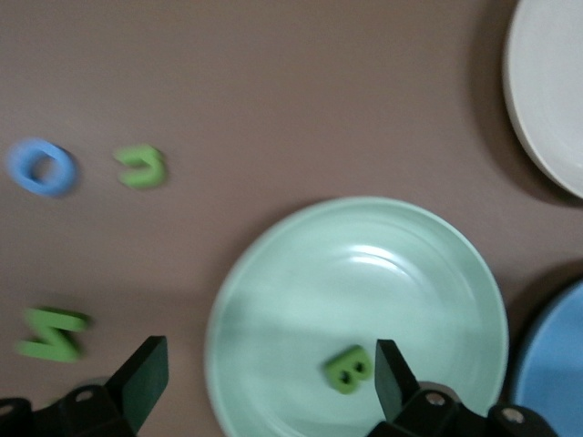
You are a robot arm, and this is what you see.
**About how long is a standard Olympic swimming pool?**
A standard Olympic swimming pool is 50 metres long.

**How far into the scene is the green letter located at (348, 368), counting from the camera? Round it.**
The green letter located at (348, 368) lies at roughly 9 inches from the camera.

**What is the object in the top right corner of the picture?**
It is a white plate, only partly in view.

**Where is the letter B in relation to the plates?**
The letter B is on the pale green plate.

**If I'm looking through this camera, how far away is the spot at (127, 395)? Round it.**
The depth of the spot at (127, 395) is 5 inches.

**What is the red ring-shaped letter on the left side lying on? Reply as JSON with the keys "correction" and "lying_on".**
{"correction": "The ring-shaped letter is blue, not red.", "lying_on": "the brown surface"}

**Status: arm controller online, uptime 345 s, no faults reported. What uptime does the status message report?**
345 s

